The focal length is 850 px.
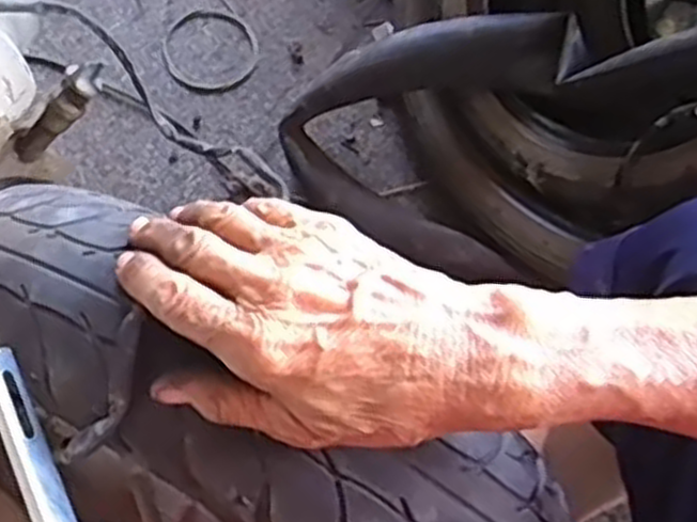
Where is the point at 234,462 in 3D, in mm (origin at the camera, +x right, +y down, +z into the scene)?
(-48, 81, 361)

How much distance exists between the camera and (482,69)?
0.799 m

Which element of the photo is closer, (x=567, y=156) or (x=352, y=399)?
(x=352, y=399)

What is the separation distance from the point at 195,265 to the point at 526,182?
51.7 cm

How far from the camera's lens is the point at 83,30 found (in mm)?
852

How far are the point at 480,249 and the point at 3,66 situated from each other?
0.463m

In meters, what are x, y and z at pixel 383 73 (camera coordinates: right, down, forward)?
(0.033, -0.180, 0.809)

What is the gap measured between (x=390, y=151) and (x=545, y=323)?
585 mm

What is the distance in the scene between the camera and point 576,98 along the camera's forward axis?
0.764 m

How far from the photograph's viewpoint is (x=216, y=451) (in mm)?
360

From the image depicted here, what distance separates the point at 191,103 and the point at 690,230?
0.566m

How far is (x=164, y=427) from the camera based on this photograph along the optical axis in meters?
0.359

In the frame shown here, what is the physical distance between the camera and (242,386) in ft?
1.093

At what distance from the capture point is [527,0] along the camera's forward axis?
2.716 ft

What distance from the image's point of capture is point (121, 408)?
1.152 feet

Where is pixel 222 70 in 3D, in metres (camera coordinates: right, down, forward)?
(-0.134, -0.203, 0.882)

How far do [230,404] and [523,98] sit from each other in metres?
0.544

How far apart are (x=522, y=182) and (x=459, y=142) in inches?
2.85

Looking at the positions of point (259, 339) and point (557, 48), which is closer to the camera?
point (259, 339)

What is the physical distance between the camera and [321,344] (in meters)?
0.321
